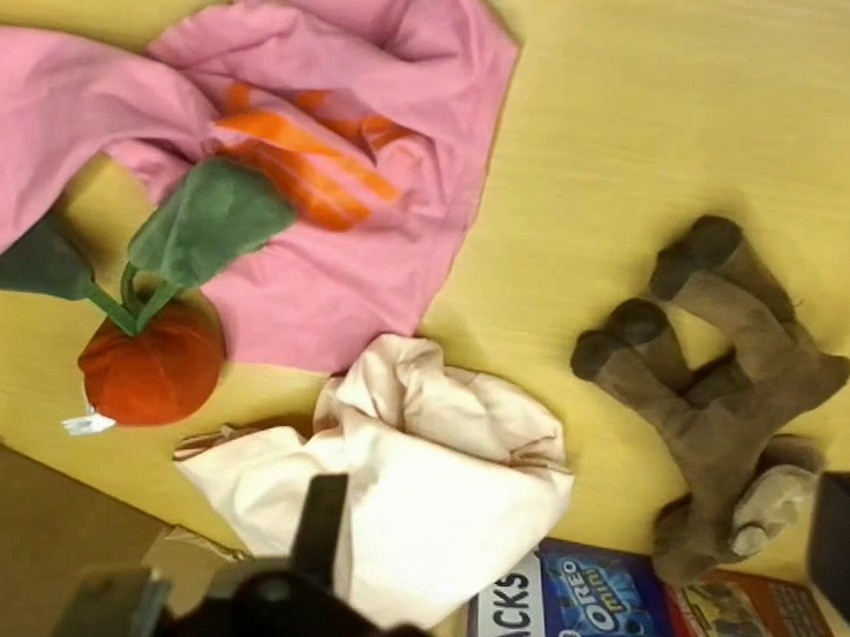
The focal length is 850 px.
Operator: Sorting detections by x ascending, would the brown plush animal @ (735, 391) come after or before an object sitting exactly at the image centre?
Robot: after
Operator: If the robot kept only the left half of the image, would the brown plush animal @ (735, 391) still be visible?
Robot: no
